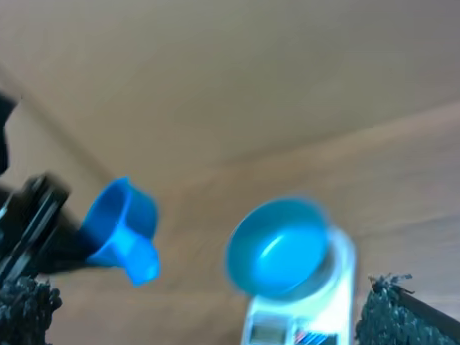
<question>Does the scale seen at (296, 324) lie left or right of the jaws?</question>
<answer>I'm going with right.</answer>
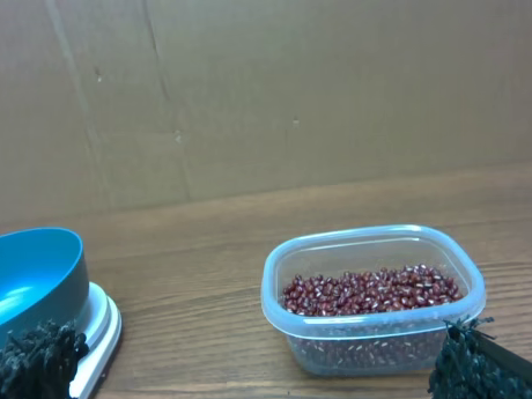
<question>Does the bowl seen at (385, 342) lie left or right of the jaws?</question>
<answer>I'm going with right.</answer>
